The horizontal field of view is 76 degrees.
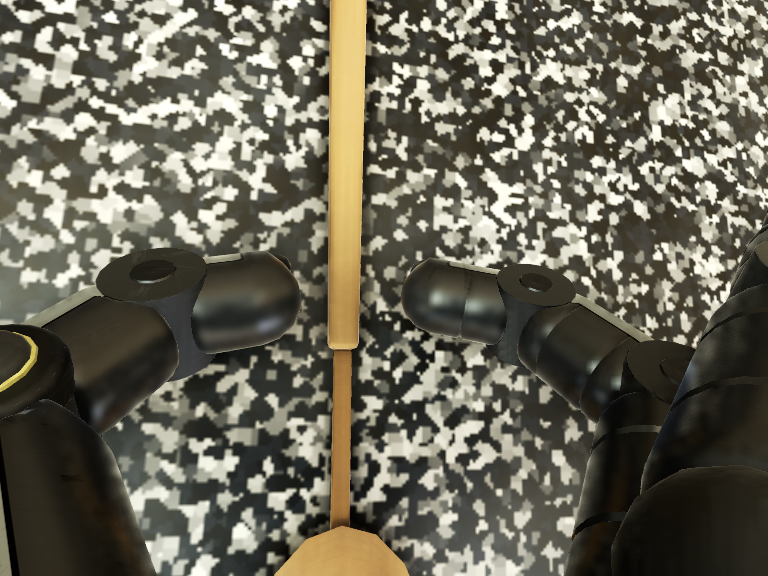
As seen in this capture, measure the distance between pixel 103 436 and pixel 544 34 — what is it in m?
0.230

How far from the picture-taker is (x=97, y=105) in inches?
6.62

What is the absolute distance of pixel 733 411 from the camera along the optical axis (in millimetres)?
55

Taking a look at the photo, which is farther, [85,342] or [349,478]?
[349,478]

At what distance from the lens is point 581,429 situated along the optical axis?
186 mm

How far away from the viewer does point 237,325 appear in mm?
125

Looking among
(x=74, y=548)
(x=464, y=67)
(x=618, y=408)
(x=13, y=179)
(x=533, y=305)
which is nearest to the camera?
(x=74, y=548)

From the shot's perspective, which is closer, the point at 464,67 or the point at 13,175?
the point at 13,175

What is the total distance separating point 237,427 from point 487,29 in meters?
0.186

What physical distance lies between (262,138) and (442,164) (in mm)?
69

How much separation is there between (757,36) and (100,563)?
328 mm

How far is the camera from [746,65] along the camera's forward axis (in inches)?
9.40

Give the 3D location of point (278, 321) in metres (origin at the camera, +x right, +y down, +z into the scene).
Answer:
(-0.028, 0.009, 0.129)

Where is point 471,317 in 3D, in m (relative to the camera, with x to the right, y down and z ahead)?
(0.023, 0.008, 0.132)

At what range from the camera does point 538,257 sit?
195 millimetres

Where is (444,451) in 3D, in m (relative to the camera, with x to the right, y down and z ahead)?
(0.021, 0.057, 0.173)

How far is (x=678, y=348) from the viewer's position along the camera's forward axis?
4.39 inches

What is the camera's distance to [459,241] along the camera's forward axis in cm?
18.9

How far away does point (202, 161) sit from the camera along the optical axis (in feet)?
0.566

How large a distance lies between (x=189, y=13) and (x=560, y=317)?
0.169 meters

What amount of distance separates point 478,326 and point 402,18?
139 mm

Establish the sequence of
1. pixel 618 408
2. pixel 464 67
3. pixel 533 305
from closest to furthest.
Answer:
pixel 618 408 → pixel 533 305 → pixel 464 67

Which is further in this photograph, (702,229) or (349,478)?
(702,229)
